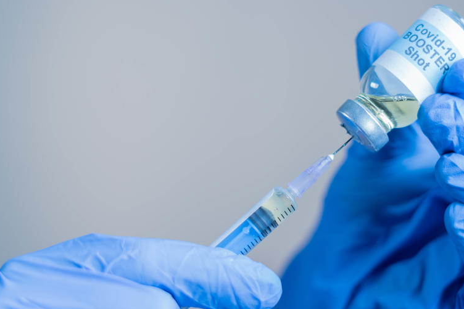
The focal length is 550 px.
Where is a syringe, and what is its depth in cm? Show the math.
Location: (271, 210)
Opposite edges: (226, 248), (351, 139)
Span in pixels = √((351 - 226)² + (248 - 139)²) = 166 px
Real span ≈ 5.3 cm
Depth = focal length × real span / span in pixels = 550 × 5.3 / 166 = 17.6 cm
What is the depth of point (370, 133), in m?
0.173
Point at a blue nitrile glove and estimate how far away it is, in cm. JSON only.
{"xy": [432, 208], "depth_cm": 19.9}
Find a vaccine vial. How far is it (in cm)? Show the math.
Location: (408, 76)
Opposite edges: (351, 135), (461, 16)
Span in pixels = √((461 - 351)² + (135 - 16)²) = 162 px
Real span ≈ 5.0 cm
Depth = focal length × real span / span in pixels = 550 × 5.0 / 162 = 17.0 cm
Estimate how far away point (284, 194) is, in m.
0.173
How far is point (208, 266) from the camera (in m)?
0.157
